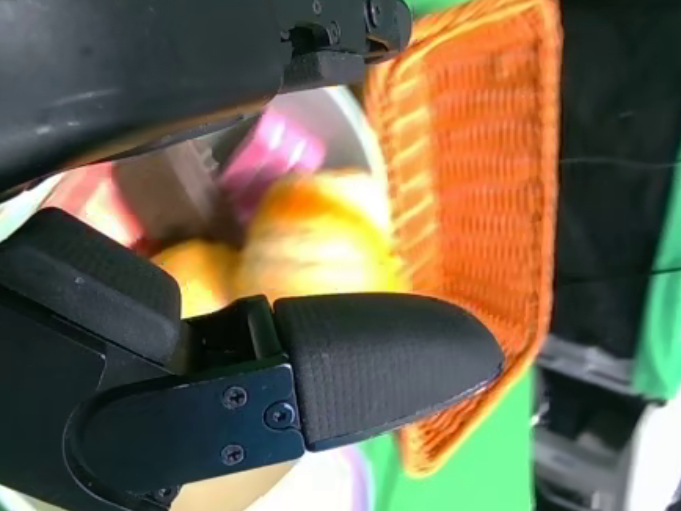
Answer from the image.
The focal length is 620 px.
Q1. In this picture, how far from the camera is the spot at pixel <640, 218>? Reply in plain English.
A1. The spot at pixel <640, 218> lies at roughly 91.5 cm from the camera.

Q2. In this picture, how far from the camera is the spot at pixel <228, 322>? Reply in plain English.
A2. The spot at pixel <228, 322> lies at roughly 8.7 cm from the camera.

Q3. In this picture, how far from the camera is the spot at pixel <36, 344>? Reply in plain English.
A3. The spot at pixel <36, 344> lies at roughly 6.7 cm from the camera.

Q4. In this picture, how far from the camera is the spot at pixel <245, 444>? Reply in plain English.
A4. The spot at pixel <245, 444> lies at roughly 7.8 cm from the camera.

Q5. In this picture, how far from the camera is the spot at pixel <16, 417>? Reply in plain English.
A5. The spot at pixel <16, 417> lies at roughly 6.9 cm from the camera.

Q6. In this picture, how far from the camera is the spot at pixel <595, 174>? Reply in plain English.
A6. The spot at pixel <595, 174> lies at roughly 92.1 cm from the camera.

